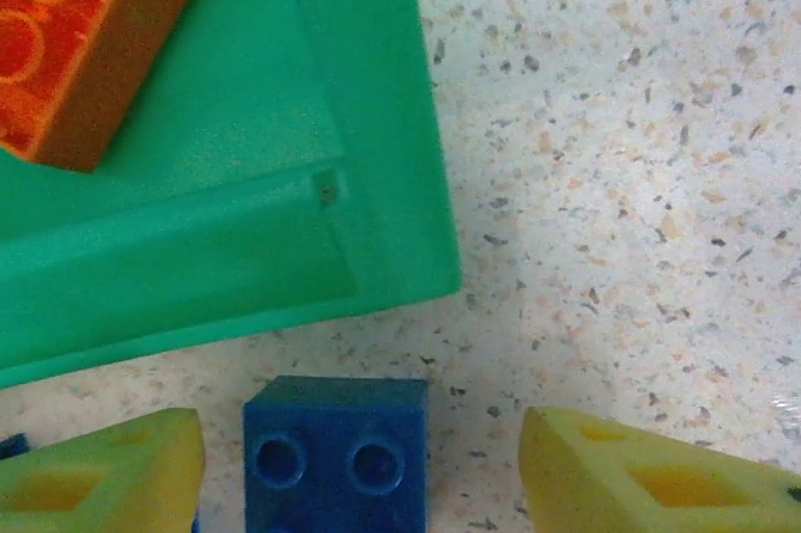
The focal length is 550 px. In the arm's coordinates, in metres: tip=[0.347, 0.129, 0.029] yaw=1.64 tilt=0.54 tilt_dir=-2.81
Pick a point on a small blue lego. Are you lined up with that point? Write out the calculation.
Small blue lego: pixel (337, 466)
Spot straight below the gripper: (360, 436)
Error right in the image ≈ -0.004 m
Error up in the image ≈ -0.005 m
Image right, in the arm's axes = (cos(yaw), sin(yaw)) = (cos(1.64), sin(1.64)) = (-0.069, 0.998)
Image up, in the arm's axes = (-sin(yaw), cos(yaw)) = (-0.998, -0.069)
Move = error right · image right + error up · image up = -0.004 · (-0.069, 0.998) + (-0.005) · (-0.998, -0.069) = (0.005, -0.004) m
Target = tip + move = (0.347, 0.129) + (0.005, -0.004) = (0.352, 0.125) m
Distance to move = √(0.005² + (-0.004)²) = 0.006 m
Lined up (within 0.02 m)? 0.006 < 0.02, so yes
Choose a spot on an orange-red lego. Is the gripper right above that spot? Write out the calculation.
Orange-red lego: pixel (55, 16)
Spot straight below the gripper: (360, 436)
Error right in the image ≈ -0.054 m
Error up in the image ≈ 0.075 m
Image right, in the arm's axes = (cos(yaw), sin(yaw)) = (cos(1.64), sin(1.64)) = (-0.069, 0.998)
Image up, in the arm's axes = (-sin(yaw), cos(yaw)) = (-0.998, -0.069)
Move = error right · image right + error up · image up = -0.054 · (-0.069, 0.998) + 0.075 · (-0.998, -0.069) = (-0.071, -0.059) m
Target = tip + move = (0.347, 0.129) + (-0.071, -0.059) = (0.276, 0.070) m
Distance to move = √((-0.071)² + (-0.059)²) = 0.092 m
Lined up (within 0.02 m)? 0.092 ≥ 0.02, so no
